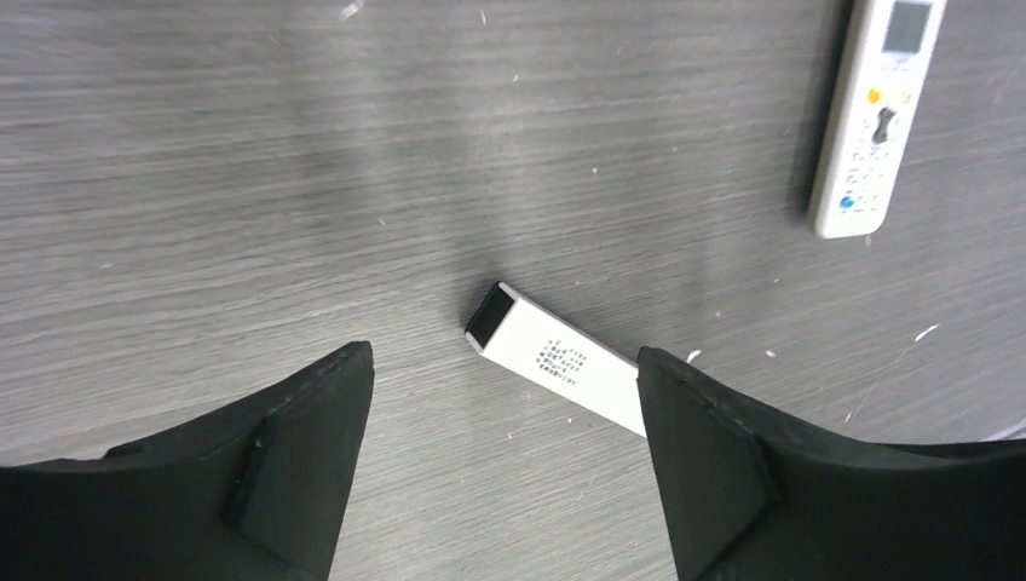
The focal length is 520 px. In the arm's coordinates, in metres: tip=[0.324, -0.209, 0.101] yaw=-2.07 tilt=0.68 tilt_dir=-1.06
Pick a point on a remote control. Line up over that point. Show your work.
Remote control: at (895, 24)
Where the gripper would land: (427, 281)
Gap right in the image ≈ 0.226 m
Gap up in the image ≈ 0.110 m
Image right, in the arm's axes = (cos(yaw), sin(yaw)) = (cos(-2.07), sin(-2.07)) = (-0.479, -0.878)
Image up, in the arm's axes = (-sin(yaw), cos(yaw)) = (0.878, -0.479)
Move = gap right × image right + gap up × image up = 0.226 × (-0.479, -0.878) + 0.110 × (0.878, -0.479) = (-0.012, -0.251) m
New position = tip + move = (0.324, -0.209) + (-0.012, -0.251) = (0.312, -0.460) m
Length of the move = √((-0.012)² + (-0.251)²) = 0.251 m
Lined up before the move (within 0.02 m)? 0.251 ≥ 0.02, so no
